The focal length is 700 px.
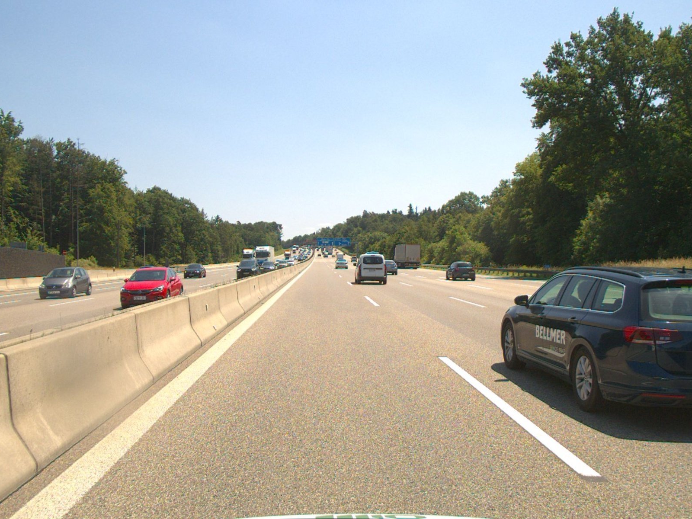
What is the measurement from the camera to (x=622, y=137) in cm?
6621

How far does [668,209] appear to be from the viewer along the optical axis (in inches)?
2750

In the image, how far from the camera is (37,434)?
4994 mm

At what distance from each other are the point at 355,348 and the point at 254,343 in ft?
5.91

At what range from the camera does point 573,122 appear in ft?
210

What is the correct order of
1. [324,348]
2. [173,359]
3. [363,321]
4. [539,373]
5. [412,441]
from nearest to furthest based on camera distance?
[412,441] → [539,373] → [173,359] → [324,348] → [363,321]

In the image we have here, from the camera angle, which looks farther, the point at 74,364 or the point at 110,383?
the point at 110,383

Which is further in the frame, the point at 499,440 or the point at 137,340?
the point at 137,340

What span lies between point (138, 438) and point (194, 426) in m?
0.61

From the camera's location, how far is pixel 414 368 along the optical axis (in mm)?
9822

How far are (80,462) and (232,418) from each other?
178 cm

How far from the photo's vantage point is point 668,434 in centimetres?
574

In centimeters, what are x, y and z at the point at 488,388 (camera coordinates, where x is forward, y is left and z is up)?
(834, -169, -146)

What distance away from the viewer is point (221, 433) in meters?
6.06

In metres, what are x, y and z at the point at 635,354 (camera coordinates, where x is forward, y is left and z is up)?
(6.32, -2.60, -0.81)

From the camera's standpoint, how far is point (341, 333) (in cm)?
1423

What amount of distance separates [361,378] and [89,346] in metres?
3.53

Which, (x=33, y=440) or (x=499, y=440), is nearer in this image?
(x=33, y=440)

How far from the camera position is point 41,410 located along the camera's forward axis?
17.3 feet

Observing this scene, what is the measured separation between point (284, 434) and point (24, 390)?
2.15 meters

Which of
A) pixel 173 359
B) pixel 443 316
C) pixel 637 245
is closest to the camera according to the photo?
pixel 173 359

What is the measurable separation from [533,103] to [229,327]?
59556 mm

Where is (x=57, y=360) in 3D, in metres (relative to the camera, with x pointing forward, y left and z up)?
(5.67, 2.36, -0.79)
